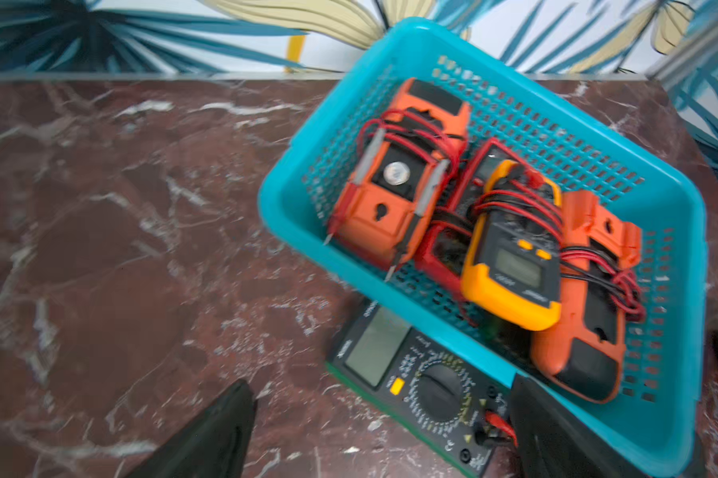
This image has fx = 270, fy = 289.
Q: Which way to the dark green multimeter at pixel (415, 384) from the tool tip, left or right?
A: Going by the photo, right.
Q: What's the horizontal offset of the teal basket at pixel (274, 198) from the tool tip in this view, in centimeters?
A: Just about 7.8 centimeters left.
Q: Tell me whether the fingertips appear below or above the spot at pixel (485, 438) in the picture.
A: The fingertips appear above the spot at pixel (485, 438) in the picture.
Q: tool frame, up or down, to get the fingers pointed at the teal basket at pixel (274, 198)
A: For pointing at the teal basket at pixel (274, 198), the required vertical shift in the gripper frame is up.
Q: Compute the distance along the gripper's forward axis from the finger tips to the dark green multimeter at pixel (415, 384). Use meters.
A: Roughly 0.099 meters.
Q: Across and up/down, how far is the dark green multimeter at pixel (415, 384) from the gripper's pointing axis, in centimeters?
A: It's 3.0 centimeters right and 13.5 centimeters down in the gripper's frame.
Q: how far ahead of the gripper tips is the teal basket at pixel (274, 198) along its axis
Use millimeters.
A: It's 122 millimeters.
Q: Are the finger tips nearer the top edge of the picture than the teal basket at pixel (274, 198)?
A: No.
